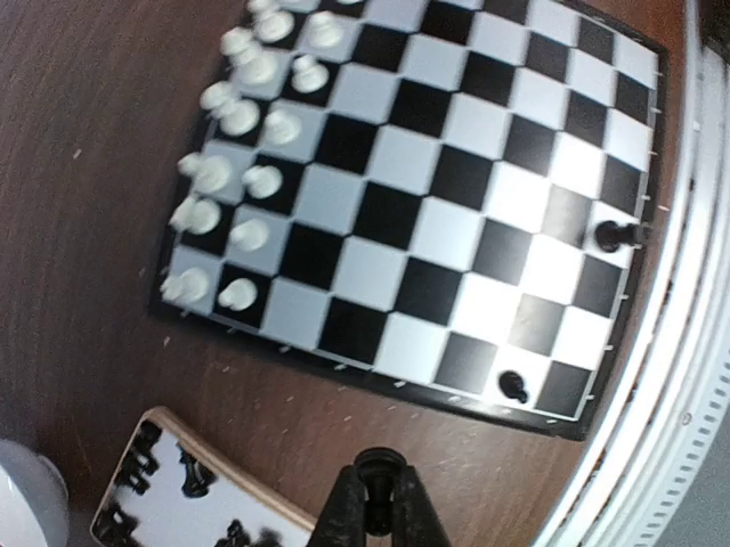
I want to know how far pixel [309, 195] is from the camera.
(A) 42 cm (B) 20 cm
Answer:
(B)
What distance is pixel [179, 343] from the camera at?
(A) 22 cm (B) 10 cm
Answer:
(A)
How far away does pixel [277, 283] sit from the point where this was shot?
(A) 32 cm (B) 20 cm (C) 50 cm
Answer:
(B)
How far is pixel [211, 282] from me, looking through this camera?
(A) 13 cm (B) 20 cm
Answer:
(B)
